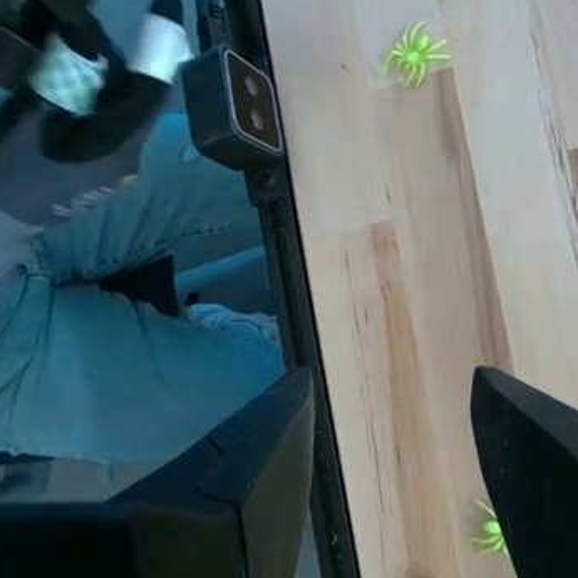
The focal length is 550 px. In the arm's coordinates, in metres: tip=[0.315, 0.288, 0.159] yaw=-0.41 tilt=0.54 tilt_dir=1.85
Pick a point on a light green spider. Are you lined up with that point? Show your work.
Light green spider: at (414, 52)
Where the gripper would land: (492, 349)
Offset right in the picture ≈ -0.037 m
Offset up in the picture ≈ 0.152 m
Picture right, in the arm's axes = (cos(yaw), sin(yaw)) = (cos(-0.41), sin(-0.41)) = (0.917, -0.399)
Picture up, in the arm's axes = (-sin(yaw), cos(yaw)) = (0.399, 0.917)
Move = offset right · picture right + offset up · picture up = -0.037 · (0.917, -0.399) + 0.152 · (0.399, 0.917) = (0.027, 0.154) m
Goal = tip + move = (0.315, 0.288) + (0.027, 0.154) = (0.342, 0.442) m
Length of the move = √(0.027² + 0.154²) = 0.156 m
Lined up (within 0.02 m)? 0.156 ≥ 0.02, so no
